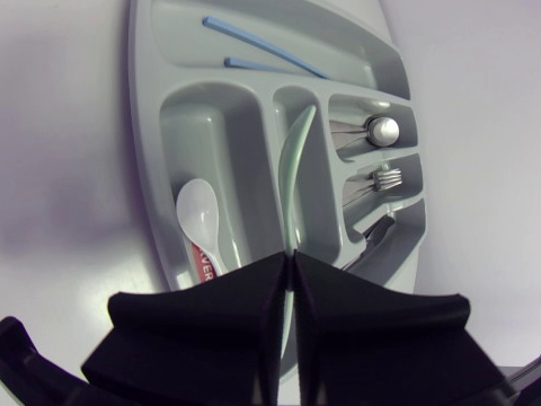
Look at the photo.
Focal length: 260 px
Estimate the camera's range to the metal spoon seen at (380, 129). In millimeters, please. Approximately 302 mm
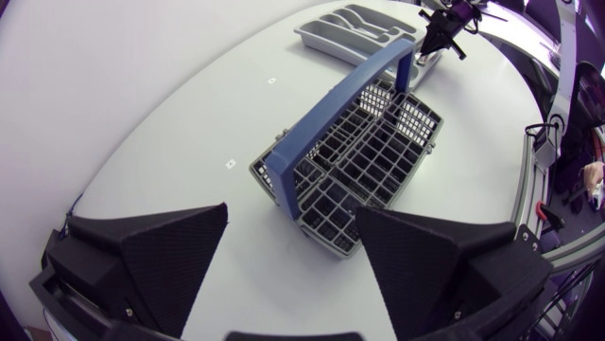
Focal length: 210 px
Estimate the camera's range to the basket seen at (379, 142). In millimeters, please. Approximately 230 mm
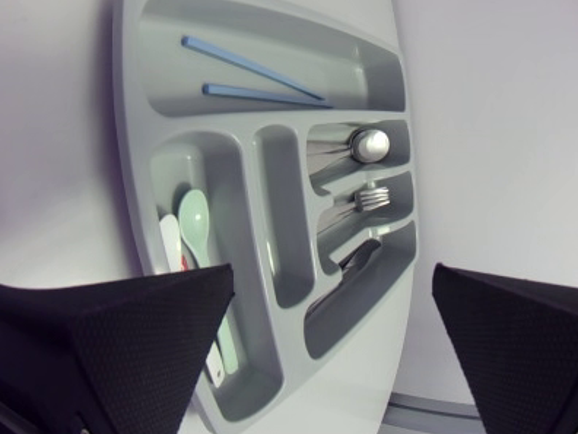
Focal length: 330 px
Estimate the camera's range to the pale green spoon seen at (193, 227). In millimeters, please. Approximately 200 mm
